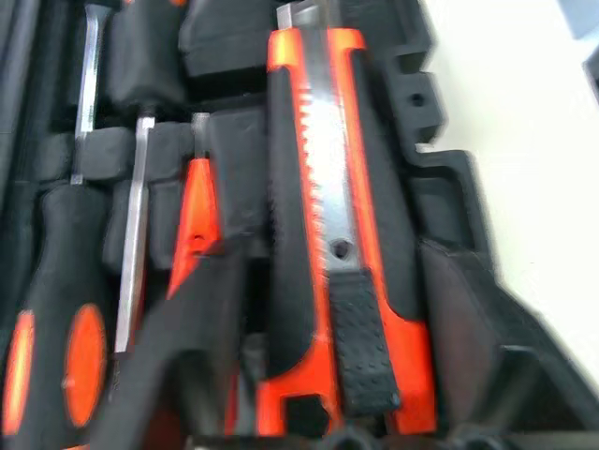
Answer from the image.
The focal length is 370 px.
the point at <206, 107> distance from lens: 0.140 m.
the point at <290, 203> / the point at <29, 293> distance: 0.082 m.
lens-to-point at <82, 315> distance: 0.108 m.
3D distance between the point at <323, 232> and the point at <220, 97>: 0.075 m.
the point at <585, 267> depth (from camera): 0.118 m.
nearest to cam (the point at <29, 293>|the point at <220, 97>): The point at <29, 293>.
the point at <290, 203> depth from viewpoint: 0.103 m.
